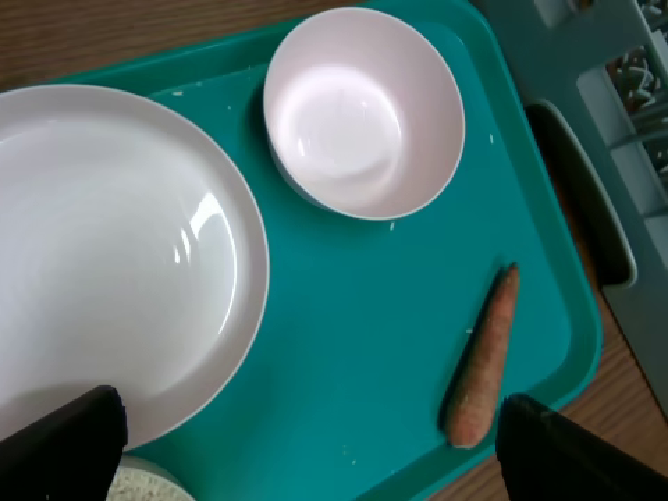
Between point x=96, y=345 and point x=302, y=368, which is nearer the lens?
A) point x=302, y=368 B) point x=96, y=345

B)

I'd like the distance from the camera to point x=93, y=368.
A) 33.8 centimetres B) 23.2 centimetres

B)

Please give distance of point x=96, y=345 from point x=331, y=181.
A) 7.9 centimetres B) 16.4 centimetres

B)

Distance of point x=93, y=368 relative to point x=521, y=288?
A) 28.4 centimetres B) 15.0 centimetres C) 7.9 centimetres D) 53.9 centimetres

A)

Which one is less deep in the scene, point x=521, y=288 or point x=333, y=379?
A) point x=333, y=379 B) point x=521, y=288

A)

